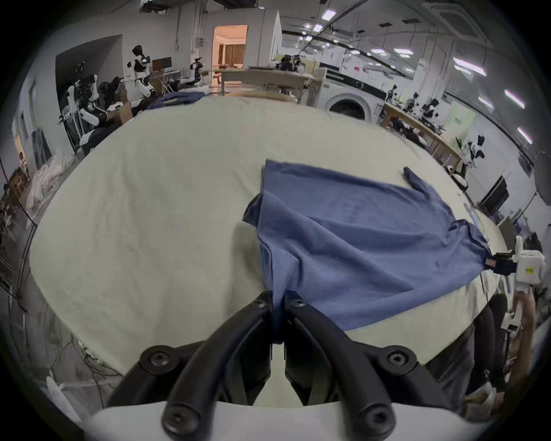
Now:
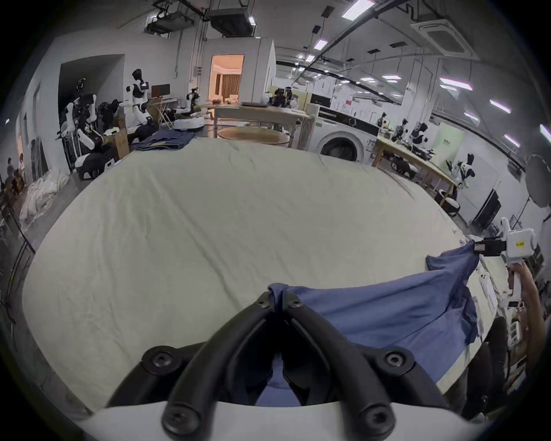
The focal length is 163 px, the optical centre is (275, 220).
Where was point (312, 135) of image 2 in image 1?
[320, 96]
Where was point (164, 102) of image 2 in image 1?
[167, 74]
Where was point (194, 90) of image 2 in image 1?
[197, 60]
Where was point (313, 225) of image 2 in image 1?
[321, 153]
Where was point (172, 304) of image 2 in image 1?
[190, 201]
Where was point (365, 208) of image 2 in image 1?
[370, 151]
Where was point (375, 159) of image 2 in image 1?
[383, 123]
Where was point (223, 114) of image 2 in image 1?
[230, 78]
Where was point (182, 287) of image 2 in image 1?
[201, 188]
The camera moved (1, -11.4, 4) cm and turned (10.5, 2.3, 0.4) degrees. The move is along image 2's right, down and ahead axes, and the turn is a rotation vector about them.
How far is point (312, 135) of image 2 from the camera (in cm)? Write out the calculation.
Same point in image 1: (320, 96)
Lens distortion: too large to triangulate
Depth by eye ≈ 117.7 cm
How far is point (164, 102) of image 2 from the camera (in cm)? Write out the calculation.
Same point in image 1: (167, 74)
Lens distortion: too large to triangulate
Depth by eye ≈ 270.7 cm
